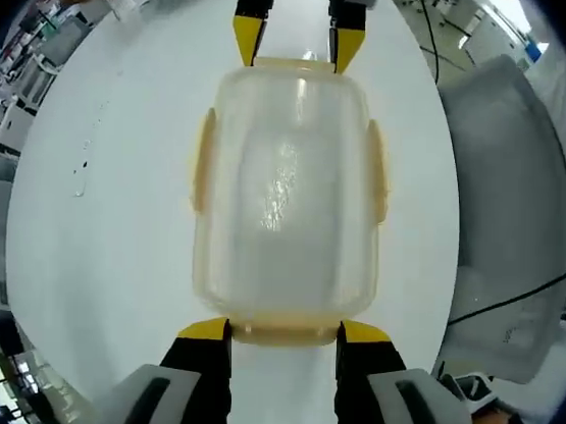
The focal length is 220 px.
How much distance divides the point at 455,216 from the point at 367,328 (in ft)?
0.782

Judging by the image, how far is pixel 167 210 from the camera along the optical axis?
9.07 inches

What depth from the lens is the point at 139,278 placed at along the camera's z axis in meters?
0.218

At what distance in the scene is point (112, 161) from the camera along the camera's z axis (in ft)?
0.805

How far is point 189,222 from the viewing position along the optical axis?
22.7cm

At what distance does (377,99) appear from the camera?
249 mm

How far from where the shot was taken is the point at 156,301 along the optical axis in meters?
0.214

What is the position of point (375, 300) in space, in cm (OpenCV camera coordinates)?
(10.3, 9.7, 21.0)

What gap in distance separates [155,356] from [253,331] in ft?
0.725

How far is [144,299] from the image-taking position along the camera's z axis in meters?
0.214

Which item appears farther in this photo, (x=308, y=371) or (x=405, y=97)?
(x=405, y=97)

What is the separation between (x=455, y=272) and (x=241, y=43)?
1.113 ft

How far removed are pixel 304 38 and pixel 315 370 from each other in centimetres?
47.9

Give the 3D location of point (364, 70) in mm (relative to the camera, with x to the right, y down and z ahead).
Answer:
(122, -215, 258)

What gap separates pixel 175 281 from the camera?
0.712 ft

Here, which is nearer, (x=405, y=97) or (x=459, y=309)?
(x=459, y=309)

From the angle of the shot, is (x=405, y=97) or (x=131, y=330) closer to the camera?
(x=131, y=330)
